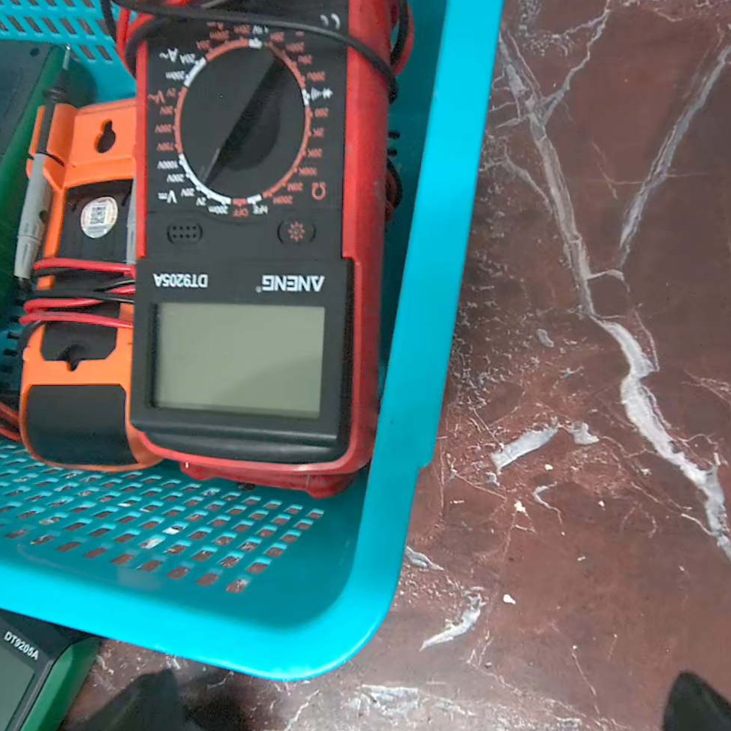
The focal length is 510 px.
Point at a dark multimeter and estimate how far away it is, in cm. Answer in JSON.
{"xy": [263, 103], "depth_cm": 16.3}
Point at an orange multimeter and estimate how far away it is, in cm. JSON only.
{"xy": [77, 431], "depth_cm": 22.6}
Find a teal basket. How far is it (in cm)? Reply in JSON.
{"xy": [238, 578], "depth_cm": 16.8}
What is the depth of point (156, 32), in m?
0.169
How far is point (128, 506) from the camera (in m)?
0.212
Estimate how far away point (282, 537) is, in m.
0.204
